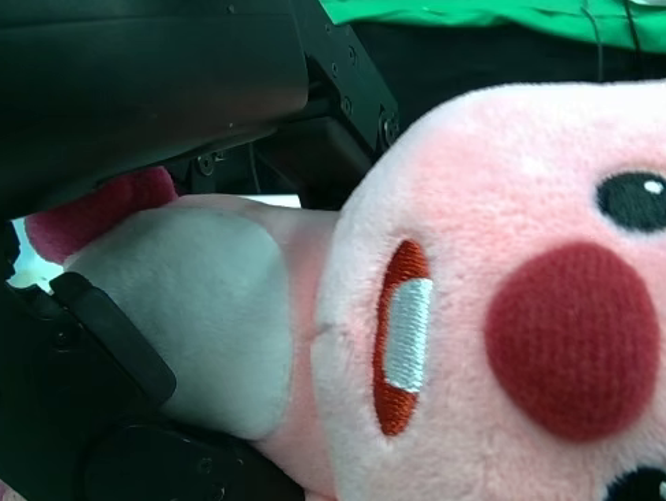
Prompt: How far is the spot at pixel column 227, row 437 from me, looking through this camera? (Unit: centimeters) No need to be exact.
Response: 9 centimeters

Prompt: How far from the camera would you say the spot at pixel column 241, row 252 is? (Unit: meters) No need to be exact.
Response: 0.09 meters

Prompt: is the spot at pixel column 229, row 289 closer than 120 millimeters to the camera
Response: Yes

